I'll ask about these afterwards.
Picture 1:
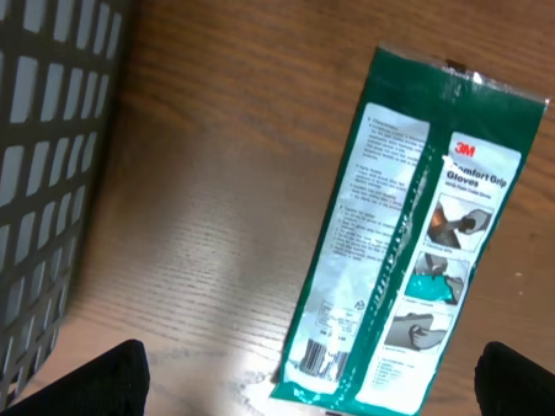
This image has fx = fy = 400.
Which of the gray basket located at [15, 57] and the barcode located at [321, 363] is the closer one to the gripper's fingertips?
gray basket
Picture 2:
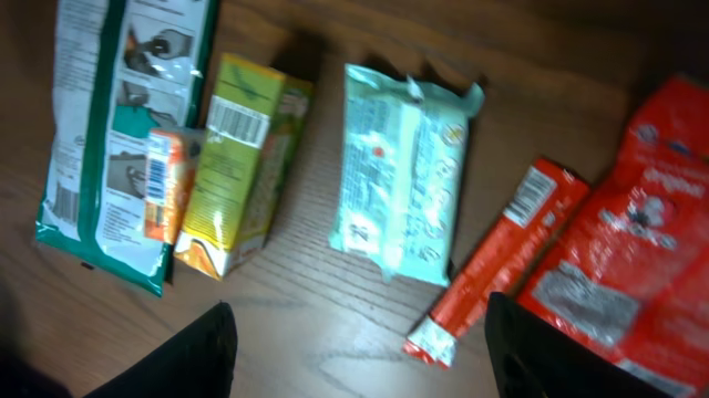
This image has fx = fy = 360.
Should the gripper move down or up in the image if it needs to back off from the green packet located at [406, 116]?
down
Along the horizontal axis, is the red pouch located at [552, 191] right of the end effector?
Yes
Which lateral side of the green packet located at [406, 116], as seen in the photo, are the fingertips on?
left
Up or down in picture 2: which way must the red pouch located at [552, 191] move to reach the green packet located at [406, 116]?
up
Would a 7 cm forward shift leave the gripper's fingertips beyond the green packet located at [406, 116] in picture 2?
No
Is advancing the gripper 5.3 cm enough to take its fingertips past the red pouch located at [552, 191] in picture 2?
No
